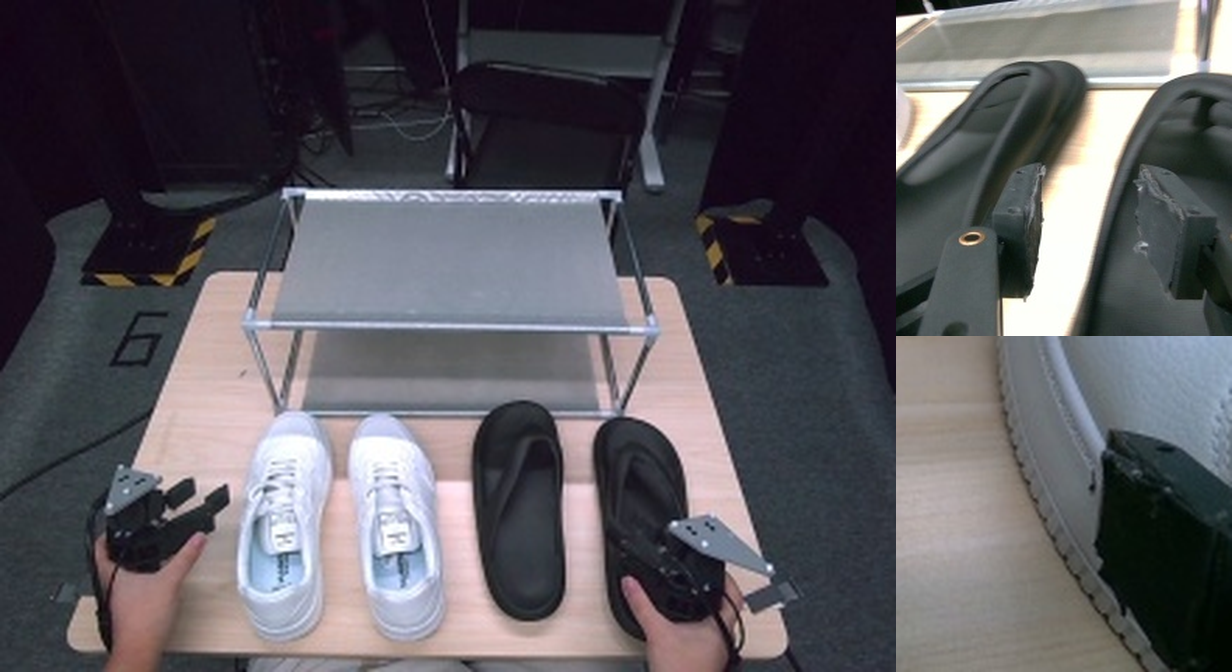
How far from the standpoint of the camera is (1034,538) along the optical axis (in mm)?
153

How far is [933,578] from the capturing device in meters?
0.14

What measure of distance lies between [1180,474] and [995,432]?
0.09m

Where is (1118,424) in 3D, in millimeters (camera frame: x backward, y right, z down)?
(-134, 11, -17)

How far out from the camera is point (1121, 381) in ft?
0.44

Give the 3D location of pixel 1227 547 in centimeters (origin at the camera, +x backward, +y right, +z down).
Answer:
(-7.5, 1.8, 0.5)

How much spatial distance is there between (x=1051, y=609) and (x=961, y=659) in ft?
0.08

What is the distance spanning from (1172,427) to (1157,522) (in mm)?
45

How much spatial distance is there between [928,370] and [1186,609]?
11.7 cm

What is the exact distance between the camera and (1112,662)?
0.14 metres

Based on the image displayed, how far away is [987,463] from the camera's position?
16.1 cm

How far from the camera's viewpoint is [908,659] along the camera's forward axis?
0.12 meters

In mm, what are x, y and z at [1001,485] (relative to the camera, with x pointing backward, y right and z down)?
(-158, -17, -5)

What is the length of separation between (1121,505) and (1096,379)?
5.4cm

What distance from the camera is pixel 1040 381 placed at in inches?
6.01

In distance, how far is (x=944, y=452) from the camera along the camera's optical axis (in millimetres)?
158

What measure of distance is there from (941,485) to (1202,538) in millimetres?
88

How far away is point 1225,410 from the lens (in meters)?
0.12
